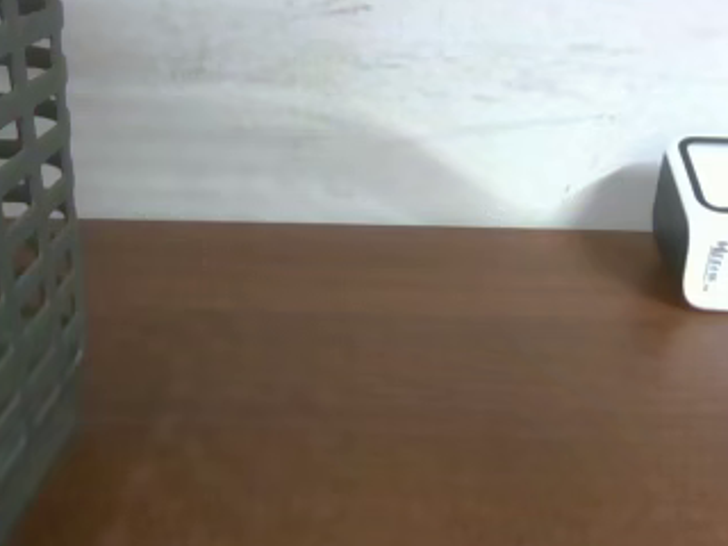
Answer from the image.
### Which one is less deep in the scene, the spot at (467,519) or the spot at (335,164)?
the spot at (467,519)

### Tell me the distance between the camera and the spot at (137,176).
64 cm

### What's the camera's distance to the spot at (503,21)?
57 cm

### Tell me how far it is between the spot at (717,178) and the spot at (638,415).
22 cm

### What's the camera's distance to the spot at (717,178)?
52 cm

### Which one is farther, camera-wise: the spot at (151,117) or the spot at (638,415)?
the spot at (151,117)

